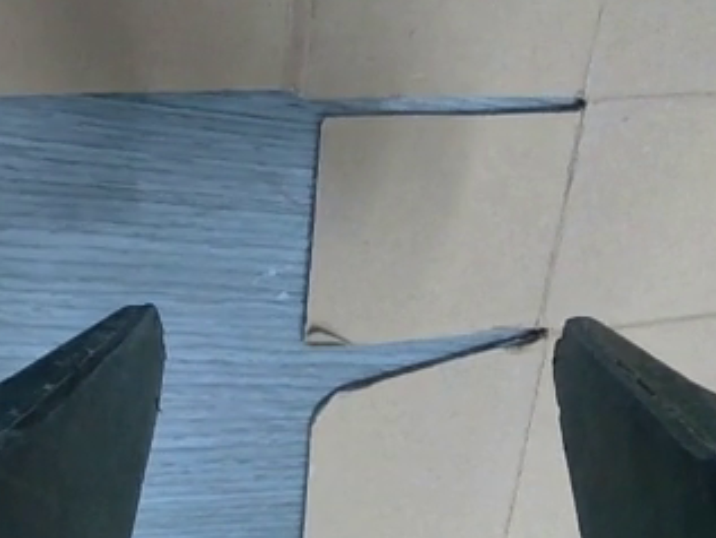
Taking depth into account, what's the distance between point column 428, row 238 and point column 177, row 134? 6.0 centimeters.
Under 27 centimeters from the camera, point column 414, row 274? Reply YES or NO. YES.
Tell me the distance from the viewpoint to point column 428, row 238. 19.3 centimeters.
